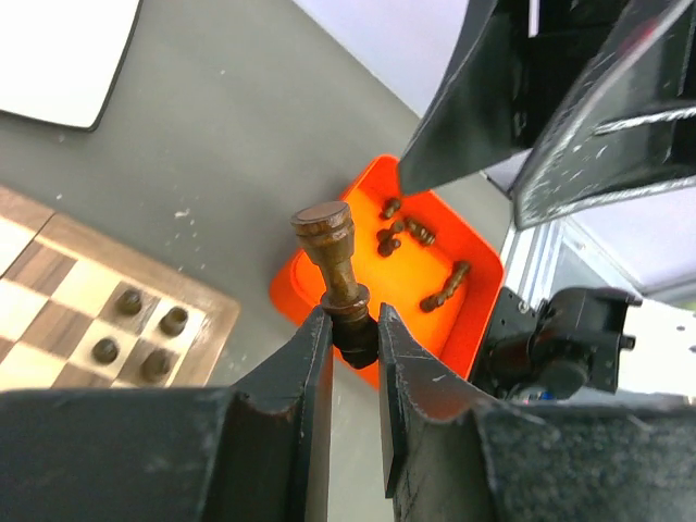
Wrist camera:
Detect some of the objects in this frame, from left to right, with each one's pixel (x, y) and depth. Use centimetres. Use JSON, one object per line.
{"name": "wooden chessboard", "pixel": [79, 307], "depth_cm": 27.7}
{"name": "orange plastic bin", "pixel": [454, 333], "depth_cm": 45.1}

